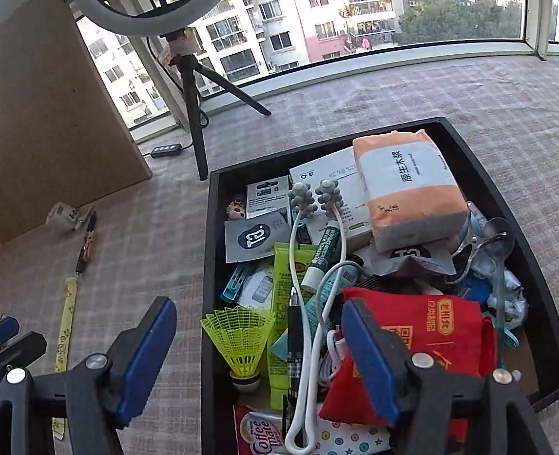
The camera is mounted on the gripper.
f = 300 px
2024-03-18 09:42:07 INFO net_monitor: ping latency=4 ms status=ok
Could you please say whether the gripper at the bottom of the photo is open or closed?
It is open.
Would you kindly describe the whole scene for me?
A black box full of assorted small items sits on a greyish surface beside a window. A black tripod stands behind it, and apartment buildings can be seen outside. Black and blue gripper fingers reach in from the bottom of the photo.
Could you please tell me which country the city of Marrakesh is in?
Marrakesh is in Morocco.
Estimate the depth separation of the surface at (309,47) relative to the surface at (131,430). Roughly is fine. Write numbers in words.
Two hundred seventy millimetres
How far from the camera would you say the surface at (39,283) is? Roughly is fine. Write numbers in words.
Four hundred twenty-two millimetres
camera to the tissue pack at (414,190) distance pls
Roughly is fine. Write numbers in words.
Two hundred thirty-three millimetres
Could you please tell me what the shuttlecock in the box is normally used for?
It is normally hit back and forth with rackets in a game of badminton.
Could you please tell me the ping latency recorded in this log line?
4 ms
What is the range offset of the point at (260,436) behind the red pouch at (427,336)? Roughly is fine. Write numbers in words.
Fifty-four millimetres
